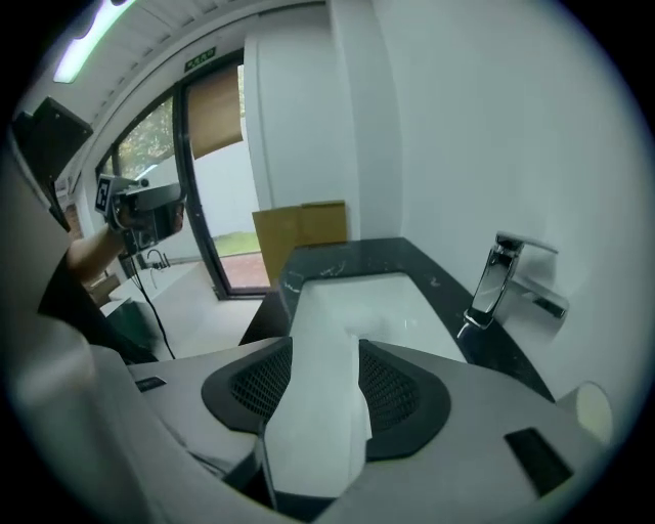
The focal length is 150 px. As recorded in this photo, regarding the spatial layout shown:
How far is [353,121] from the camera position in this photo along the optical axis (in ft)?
1.728

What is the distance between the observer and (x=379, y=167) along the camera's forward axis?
601 mm

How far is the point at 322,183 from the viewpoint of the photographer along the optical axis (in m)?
0.965

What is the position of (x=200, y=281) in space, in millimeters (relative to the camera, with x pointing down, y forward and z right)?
(252, 1523, -1501)

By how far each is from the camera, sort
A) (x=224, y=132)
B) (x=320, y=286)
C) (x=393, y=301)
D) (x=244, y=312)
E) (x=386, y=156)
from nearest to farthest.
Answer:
(x=393, y=301)
(x=320, y=286)
(x=386, y=156)
(x=224, y=132)
(x=244, y=312)

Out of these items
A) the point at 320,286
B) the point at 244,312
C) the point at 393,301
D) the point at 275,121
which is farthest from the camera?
the point at 244,312

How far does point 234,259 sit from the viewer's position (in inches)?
65.20

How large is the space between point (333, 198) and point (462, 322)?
96.9cm

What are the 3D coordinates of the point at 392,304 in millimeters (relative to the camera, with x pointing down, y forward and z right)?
(108, 357, 162)

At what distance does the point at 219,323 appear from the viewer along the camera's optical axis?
1.475 m

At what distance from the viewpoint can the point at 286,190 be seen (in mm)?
988

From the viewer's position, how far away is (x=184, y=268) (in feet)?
4.728

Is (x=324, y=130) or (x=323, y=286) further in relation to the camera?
(x=324, y=130)

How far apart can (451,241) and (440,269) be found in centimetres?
9.3

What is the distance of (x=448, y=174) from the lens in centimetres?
34.5

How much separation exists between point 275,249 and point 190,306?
1.338 metres

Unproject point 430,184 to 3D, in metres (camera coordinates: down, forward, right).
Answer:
(-0.261, 0.441, 0.355)

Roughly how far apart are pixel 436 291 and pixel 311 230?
34.89 inches

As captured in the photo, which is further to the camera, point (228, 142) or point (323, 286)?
point (228, 142)

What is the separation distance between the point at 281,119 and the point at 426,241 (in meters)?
1.120

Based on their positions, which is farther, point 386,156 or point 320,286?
point 386,156

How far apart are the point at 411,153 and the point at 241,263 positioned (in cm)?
185.7

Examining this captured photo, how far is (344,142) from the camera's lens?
84.4 cm
